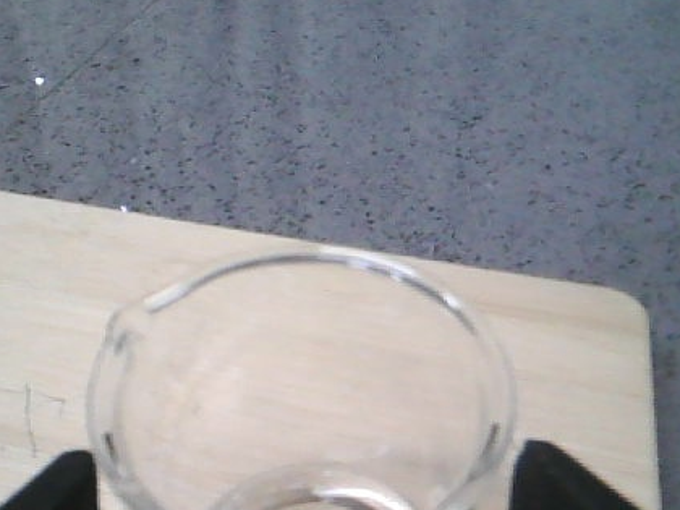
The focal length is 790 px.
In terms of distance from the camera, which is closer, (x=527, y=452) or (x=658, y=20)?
(x=527, y=452)

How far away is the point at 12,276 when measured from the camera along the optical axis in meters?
0.20

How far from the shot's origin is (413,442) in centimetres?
15.4

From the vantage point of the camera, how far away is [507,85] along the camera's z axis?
0.32m

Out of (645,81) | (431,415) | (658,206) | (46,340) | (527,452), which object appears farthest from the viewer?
(645,81)

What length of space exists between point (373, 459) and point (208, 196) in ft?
0.43

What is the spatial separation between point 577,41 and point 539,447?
285mm

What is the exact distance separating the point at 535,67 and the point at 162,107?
154 mm

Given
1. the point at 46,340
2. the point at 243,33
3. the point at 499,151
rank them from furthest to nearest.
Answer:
the point at 243,33
the point at 499,151
the point at 46,340

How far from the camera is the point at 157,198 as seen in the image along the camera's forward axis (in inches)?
10.14

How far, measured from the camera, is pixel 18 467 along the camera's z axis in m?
0.15

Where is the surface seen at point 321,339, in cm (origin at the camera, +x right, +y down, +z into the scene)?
(-0.4, 1.7, 16.0)

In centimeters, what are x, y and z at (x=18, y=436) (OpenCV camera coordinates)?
(-6.5, 3.7, 15.8)

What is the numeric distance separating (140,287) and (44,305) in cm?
2.3

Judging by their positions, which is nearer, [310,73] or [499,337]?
[499,337]

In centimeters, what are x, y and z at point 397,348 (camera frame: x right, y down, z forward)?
(1.2, 1.9, 16.0)

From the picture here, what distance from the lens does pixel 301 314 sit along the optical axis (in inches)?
6.09

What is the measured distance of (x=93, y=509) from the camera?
0.321ft

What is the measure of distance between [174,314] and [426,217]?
15.5 cm

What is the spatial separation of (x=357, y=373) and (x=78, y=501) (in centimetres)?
7.5

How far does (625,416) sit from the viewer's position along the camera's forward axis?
0.539 feet

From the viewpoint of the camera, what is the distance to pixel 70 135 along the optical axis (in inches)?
11.37

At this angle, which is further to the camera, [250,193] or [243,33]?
[243,33]
